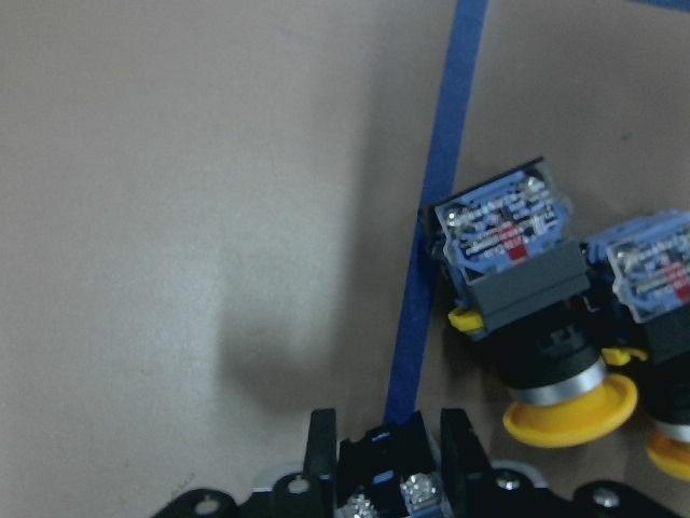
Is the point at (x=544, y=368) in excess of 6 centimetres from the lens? yes
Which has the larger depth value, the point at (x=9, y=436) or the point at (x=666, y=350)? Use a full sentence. Looking at the point at (x=9, y=436) and the point at (x=666, y=350), the one further back is the point at (x=9, y=436).
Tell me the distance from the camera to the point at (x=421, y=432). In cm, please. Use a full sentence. The scene depth at the point at (x=421, y=432) is 16.0 centimetres.
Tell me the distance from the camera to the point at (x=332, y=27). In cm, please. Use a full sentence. Measured from the camera, the point at (x=332, y=27) is 15.8 centimetres away.
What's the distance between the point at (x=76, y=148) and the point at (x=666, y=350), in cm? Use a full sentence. The segment joining the point at (x=76, y=148) and the point at (x=666, y=350) has a length of 18.6 centimetres.
